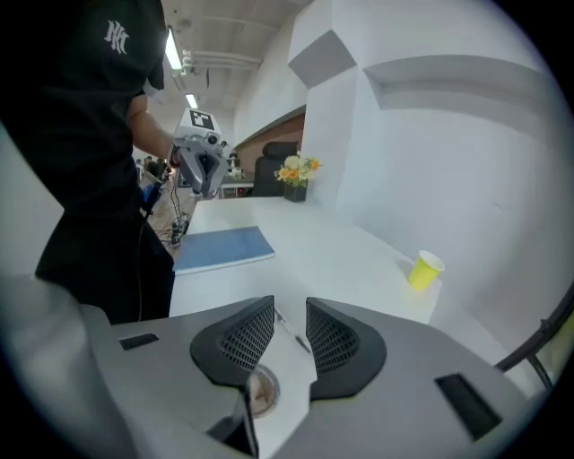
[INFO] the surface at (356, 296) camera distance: 8.8 inches
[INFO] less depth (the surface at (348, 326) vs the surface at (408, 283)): The surface at (348, 326)
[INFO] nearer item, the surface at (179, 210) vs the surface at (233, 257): The surface at (233, 257)
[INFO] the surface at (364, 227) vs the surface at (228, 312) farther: The surface at (364, 227)
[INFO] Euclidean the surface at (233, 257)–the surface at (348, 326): 10.1 inches
